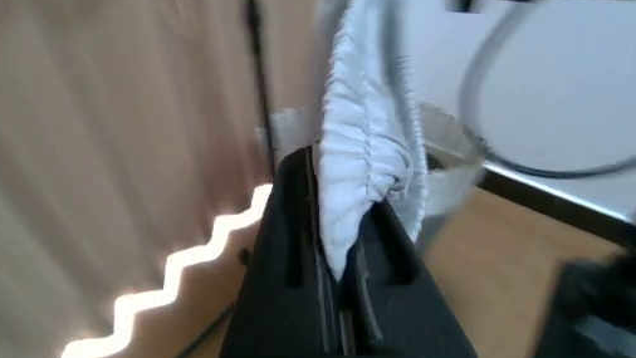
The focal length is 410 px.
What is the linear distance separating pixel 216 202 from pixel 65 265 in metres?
0.41

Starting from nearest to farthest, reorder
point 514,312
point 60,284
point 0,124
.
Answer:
point 0,124 → point 60,284 → point 514,312

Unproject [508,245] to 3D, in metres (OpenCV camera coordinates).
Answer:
(0.585, 0.206, 1.298)

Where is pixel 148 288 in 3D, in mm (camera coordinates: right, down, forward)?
(-466, 300, 1082)

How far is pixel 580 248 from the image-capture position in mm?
1297

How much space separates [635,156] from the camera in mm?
1228

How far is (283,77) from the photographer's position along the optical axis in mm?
1122

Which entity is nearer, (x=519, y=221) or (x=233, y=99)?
(x=233, y=99)

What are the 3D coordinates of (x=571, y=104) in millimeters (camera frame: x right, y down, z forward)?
(743, -219, 1248)

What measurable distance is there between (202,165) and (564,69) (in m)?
1.05

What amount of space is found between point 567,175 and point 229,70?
1.10m

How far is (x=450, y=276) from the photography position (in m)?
1.21

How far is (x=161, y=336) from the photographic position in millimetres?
1078

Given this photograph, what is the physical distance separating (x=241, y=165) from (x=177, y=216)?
0.23 metres

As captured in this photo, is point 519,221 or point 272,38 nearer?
point 272,38

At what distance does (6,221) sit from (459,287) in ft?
3.67

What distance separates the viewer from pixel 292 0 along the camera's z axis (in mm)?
1037

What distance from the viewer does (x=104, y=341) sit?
40.83 inches

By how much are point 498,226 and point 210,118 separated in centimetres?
96.9

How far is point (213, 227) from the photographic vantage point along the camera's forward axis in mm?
1172

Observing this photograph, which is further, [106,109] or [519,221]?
[519,221]

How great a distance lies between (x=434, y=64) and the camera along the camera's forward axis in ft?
4.66

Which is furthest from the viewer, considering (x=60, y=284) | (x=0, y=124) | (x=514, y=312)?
(x=514, y=312)
